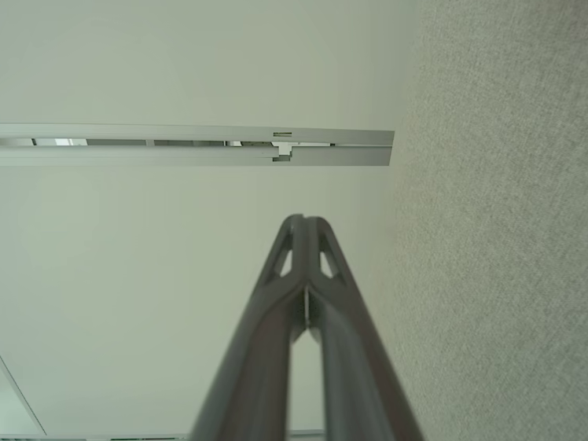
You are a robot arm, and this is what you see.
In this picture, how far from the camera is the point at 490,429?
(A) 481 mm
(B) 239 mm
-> B
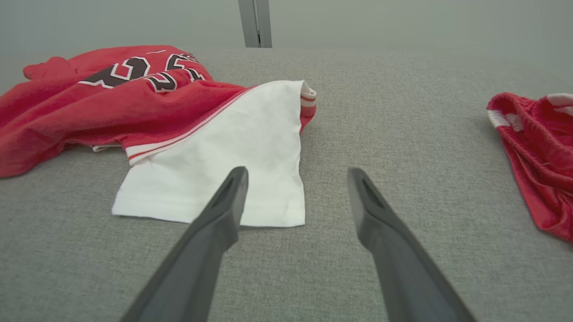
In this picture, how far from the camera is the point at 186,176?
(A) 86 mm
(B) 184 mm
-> B
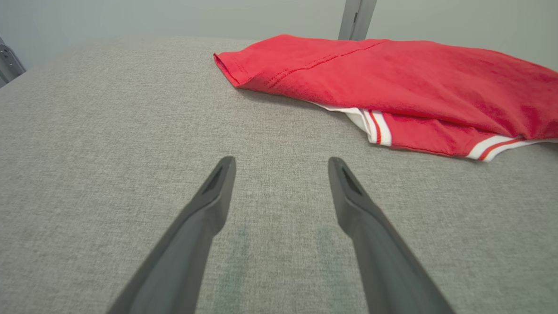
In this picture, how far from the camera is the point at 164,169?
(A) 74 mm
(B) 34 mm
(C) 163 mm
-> C
